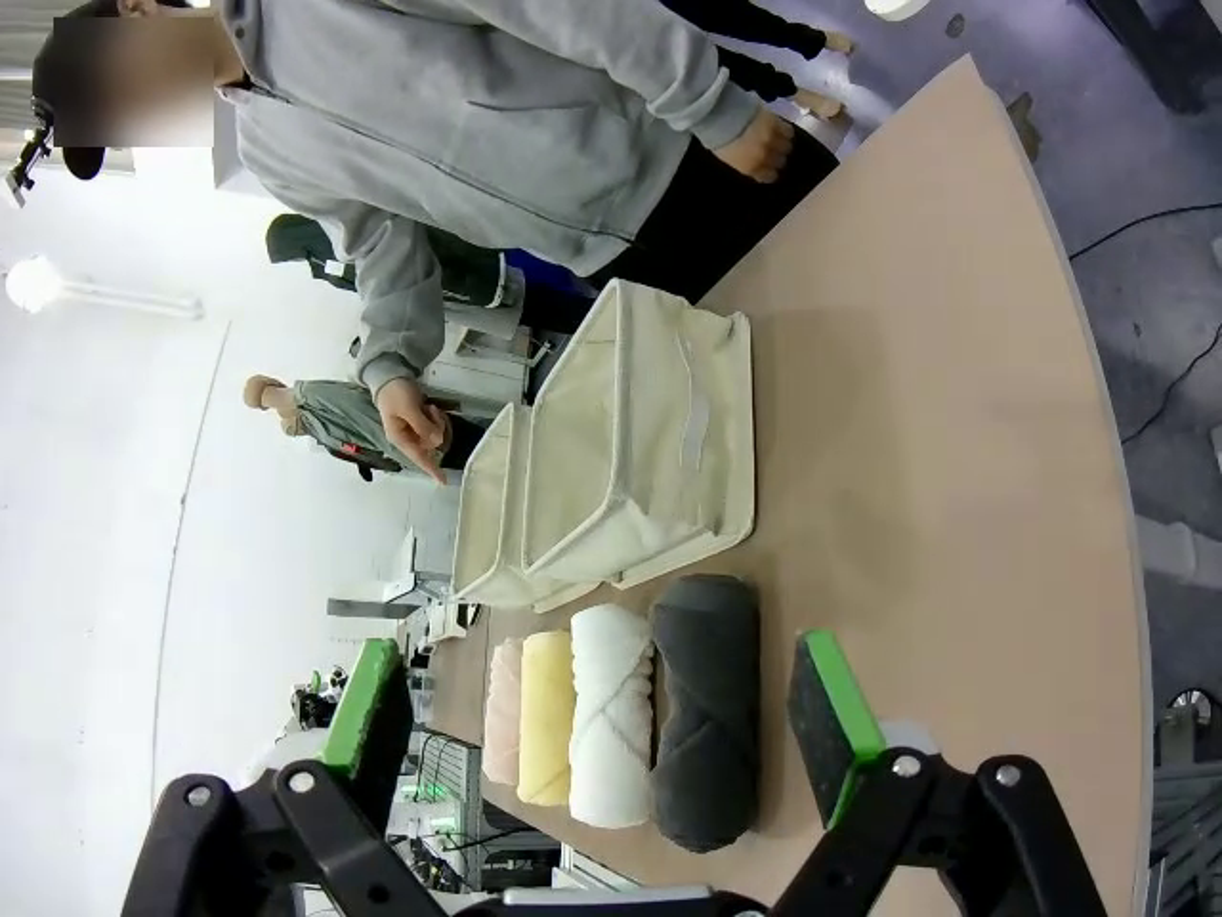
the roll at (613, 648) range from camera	64.1 centimetres.
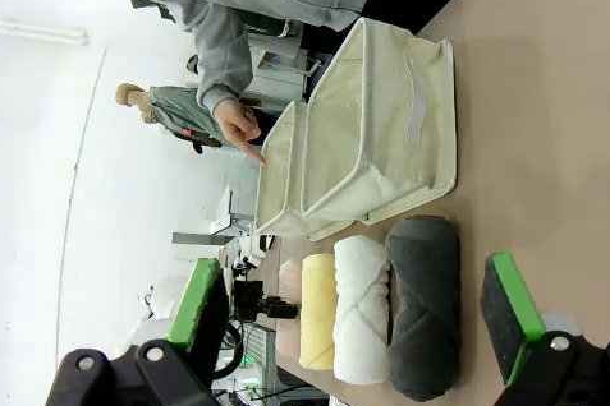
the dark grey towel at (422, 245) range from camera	50.7 centimetres.
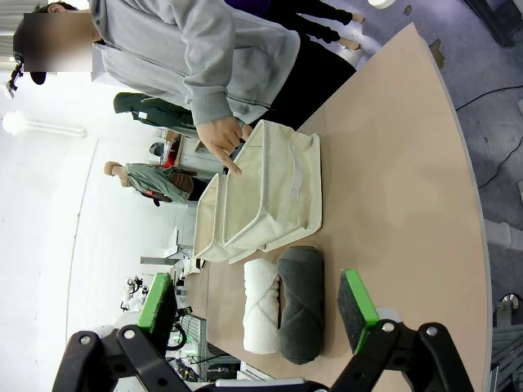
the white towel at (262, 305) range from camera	61.9 centimetres.
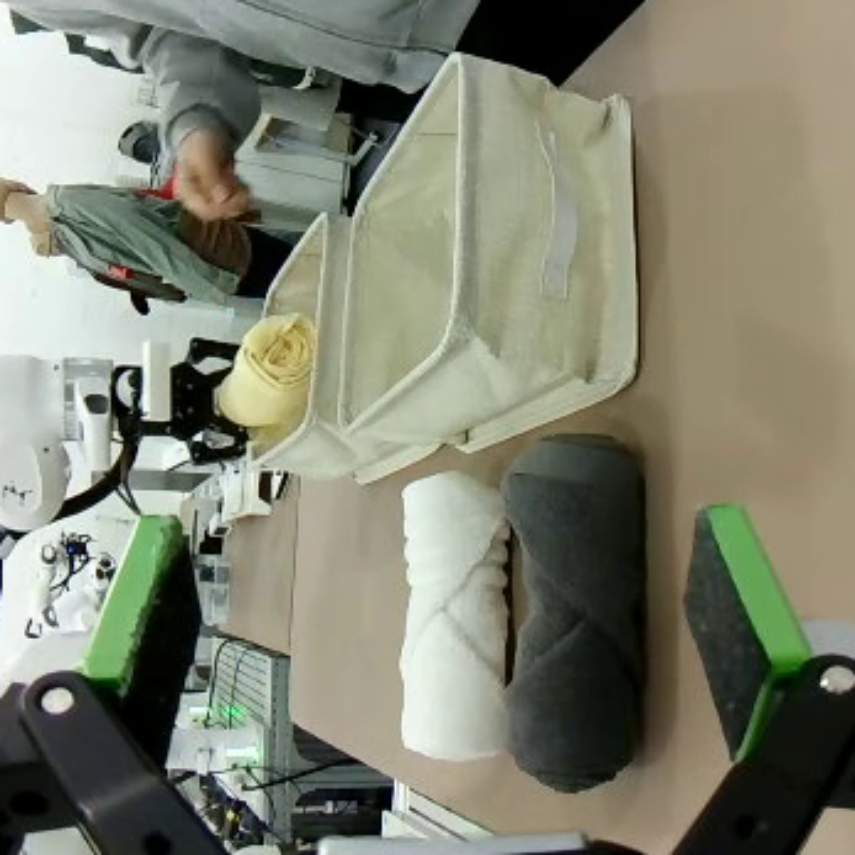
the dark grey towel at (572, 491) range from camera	50.8 centimetres.
